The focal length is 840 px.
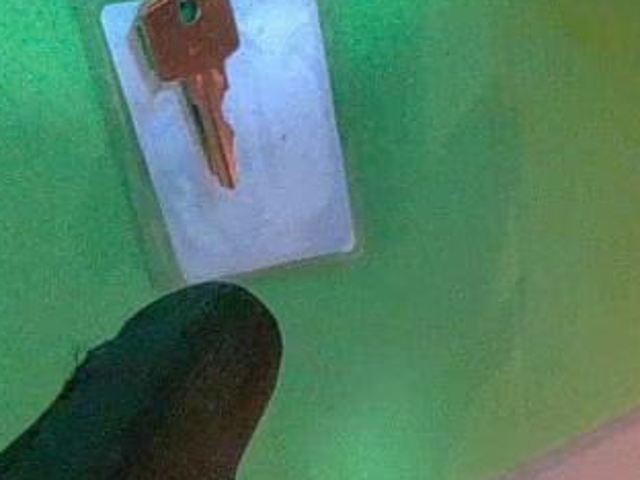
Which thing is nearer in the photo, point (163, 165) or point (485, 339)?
point (163, 165)

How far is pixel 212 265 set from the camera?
0.23 meters

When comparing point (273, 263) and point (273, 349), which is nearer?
point (273, 349)

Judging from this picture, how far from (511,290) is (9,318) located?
0.502 ft

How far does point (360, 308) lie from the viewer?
260 millimetres

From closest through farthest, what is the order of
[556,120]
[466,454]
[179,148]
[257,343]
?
[257,343], [179,148], [556,120], [466,454]

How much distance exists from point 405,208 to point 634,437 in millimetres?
190

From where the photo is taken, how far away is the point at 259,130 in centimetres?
21.3

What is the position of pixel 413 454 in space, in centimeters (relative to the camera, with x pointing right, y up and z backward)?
(3.5, -8.0, -30.7)

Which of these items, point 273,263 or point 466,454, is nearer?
point 273,263

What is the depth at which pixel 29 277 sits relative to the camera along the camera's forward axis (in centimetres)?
21.9

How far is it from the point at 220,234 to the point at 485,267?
0.09 m

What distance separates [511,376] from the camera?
0.997 ft

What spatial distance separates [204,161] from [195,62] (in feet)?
0.08

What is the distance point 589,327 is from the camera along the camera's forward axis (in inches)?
12.07

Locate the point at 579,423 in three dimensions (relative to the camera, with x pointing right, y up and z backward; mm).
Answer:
(108, -77, -336)

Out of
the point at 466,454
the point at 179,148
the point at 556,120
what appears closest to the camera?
the point at 179,148

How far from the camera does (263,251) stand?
0.23 m

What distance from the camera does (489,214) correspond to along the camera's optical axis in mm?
259

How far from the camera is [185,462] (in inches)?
3.03

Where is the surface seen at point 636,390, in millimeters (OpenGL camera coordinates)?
(135, -65, -340)

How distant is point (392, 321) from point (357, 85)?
0.08 metres

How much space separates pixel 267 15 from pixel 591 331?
179 millimetres
